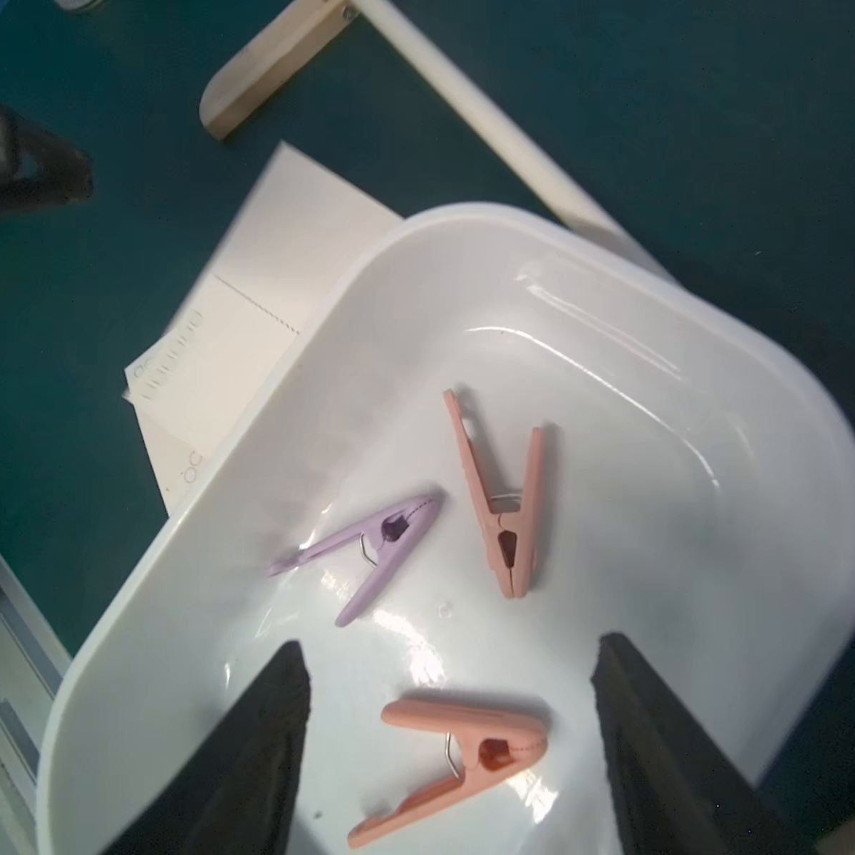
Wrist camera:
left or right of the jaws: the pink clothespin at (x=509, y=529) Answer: right
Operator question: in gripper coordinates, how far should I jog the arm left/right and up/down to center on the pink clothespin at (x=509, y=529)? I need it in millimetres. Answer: right: 25 millimetres, down: 37 millimetres
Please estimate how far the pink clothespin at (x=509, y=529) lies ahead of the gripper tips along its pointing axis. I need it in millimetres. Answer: 84 millimetres
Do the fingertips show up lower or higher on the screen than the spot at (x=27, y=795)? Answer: higher
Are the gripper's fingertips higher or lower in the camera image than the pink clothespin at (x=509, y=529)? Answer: lower
